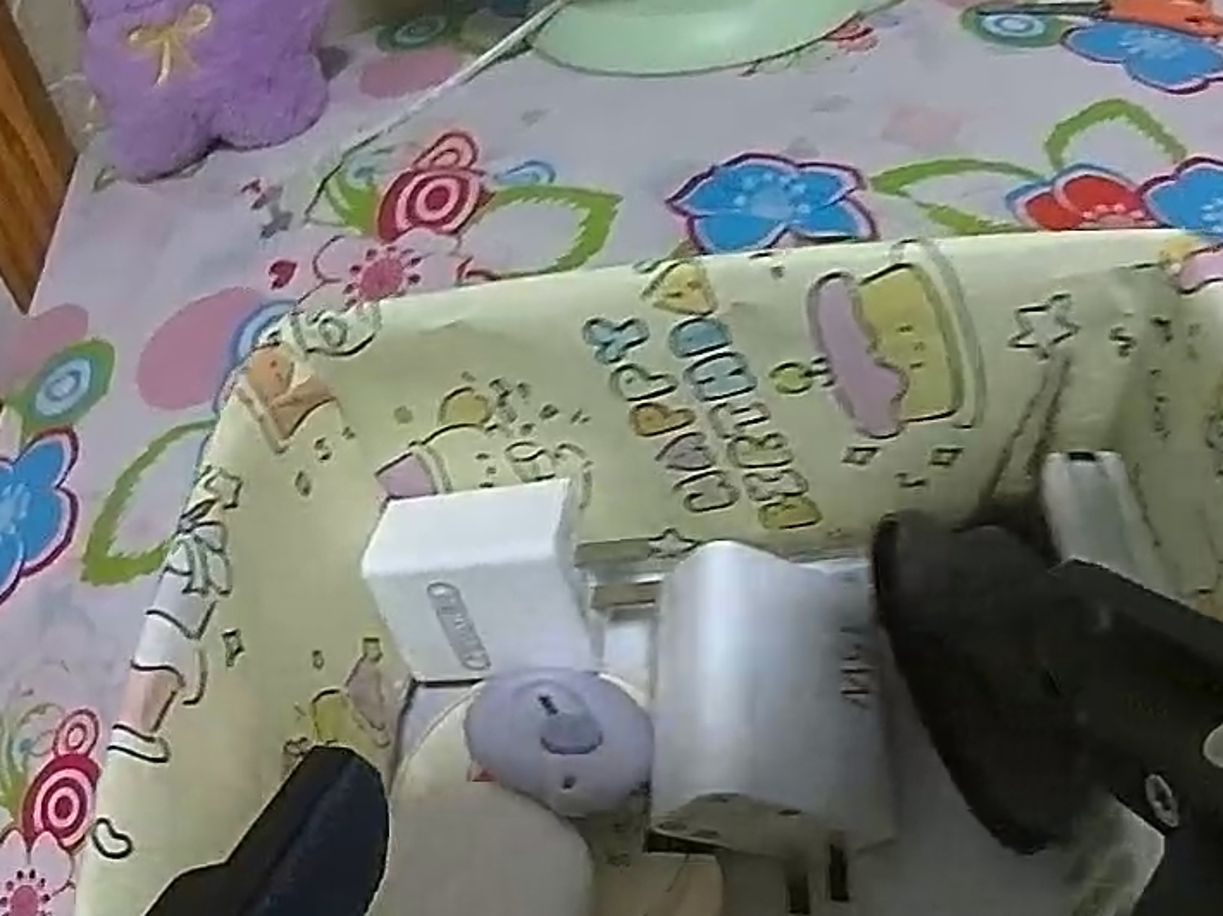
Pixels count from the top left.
> Suppose the frame were flipped horizontally; would the square white charger located at (476,586) then be leftward of the taller white charger located at (777,698)?
no
> Measured horizontally, which is nearer the left border of the photo: the square white charger located at (476,586) or the taller white charger located at (777,698)?
the square white charger
